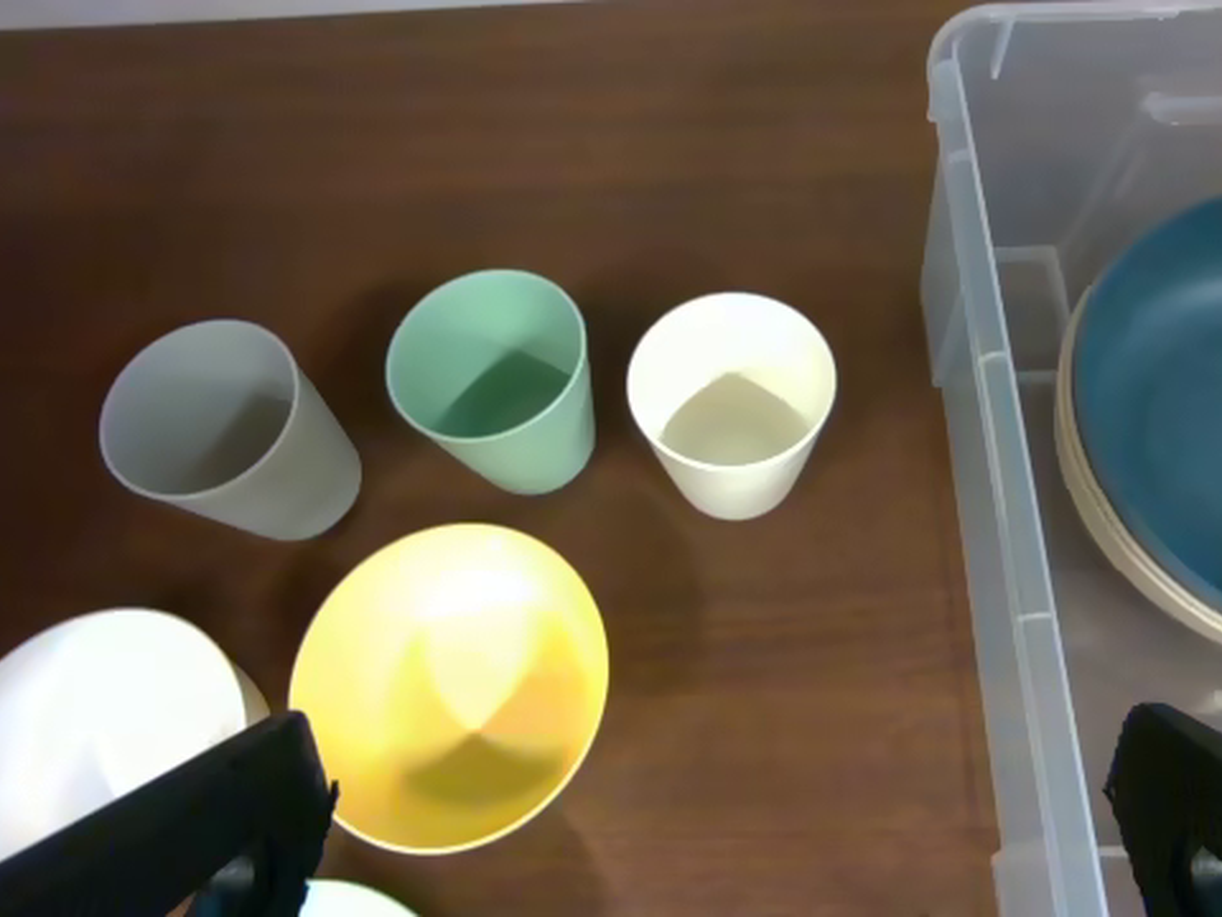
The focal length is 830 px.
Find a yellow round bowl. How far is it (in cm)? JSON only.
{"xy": [454, 686], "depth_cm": 34.7}
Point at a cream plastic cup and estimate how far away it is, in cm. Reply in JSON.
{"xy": [731, 403], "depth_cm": 38.2}
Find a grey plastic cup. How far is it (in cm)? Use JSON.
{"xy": [232, 426], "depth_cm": 36.1}
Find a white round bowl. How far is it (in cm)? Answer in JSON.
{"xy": [64, 739], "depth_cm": 33.3}
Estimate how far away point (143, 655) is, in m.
0.331
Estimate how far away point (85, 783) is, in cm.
33.5
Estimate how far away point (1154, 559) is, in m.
0.294
